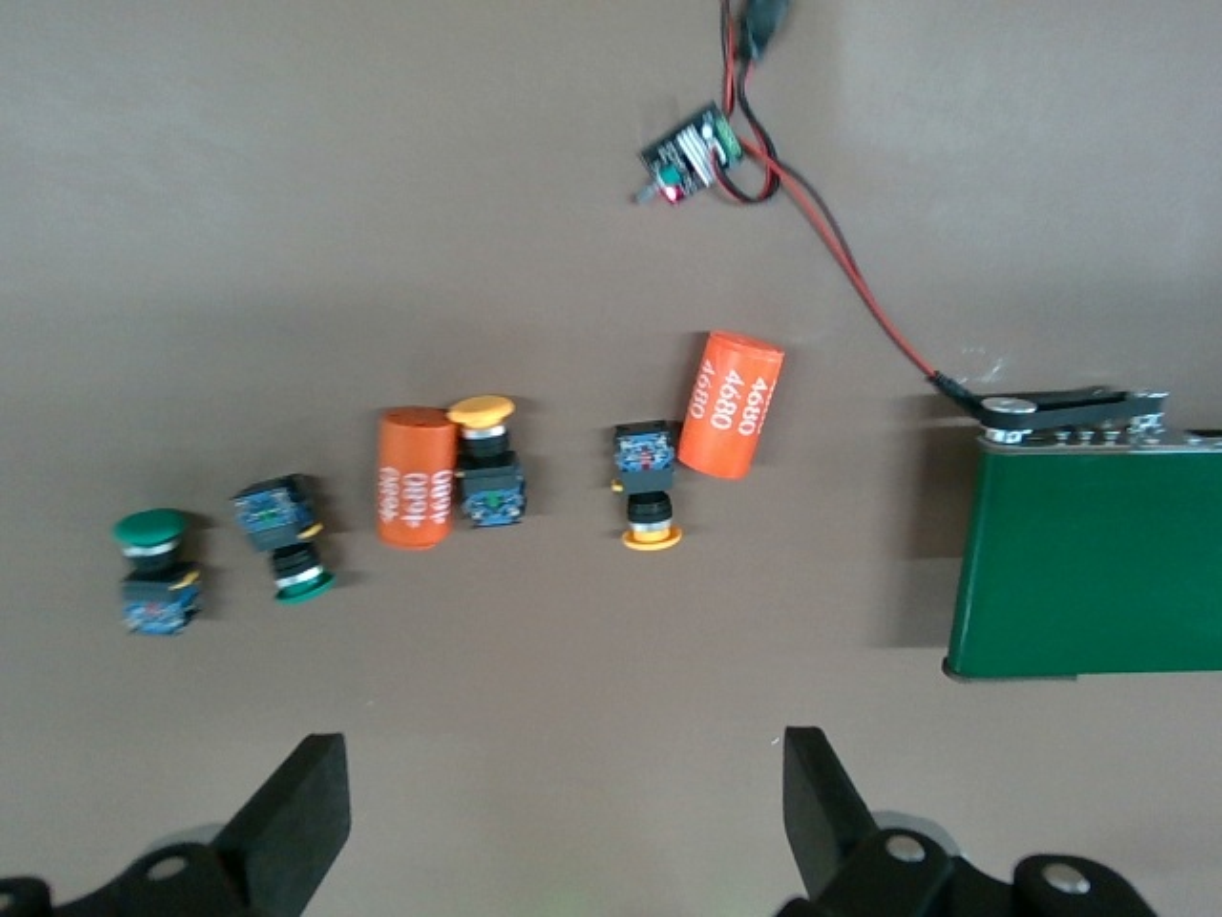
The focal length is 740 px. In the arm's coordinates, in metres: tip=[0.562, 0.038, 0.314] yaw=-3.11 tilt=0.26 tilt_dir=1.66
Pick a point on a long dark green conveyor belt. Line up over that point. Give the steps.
Long dark green conveyor belt: pixel (1087, 556)
Where the gripper would land: (590, 389)
Offset right in the image ≈ 0.295 m
Offset up in the image ≈ -0.093 m
Image right, in the arm's axes = (cos(yaw), sin(yaw)) = (cos(-3.11), sin(-3.11)) = (-1.000, -0.032)
Image up, in the arm's axes = (-sin(yaw), cos(yaw)) = (0.032, -1.000)
Move = offset right · image right + offset up · image up = 0.295 · (-1.000, -0.032) + (-0.093) · (0.032, -1.000) = (-0.298, 0.084) m
New position = tip + move = (0.562, 0.038) + (-0.298, 0.084) = (0.264, 0.122) m
Length of the move = √((-0.298)² + 0.084²) = 0.310 m
Lined up before the move (within 0.02 m)? 0.310 ≥ 0.02, so no
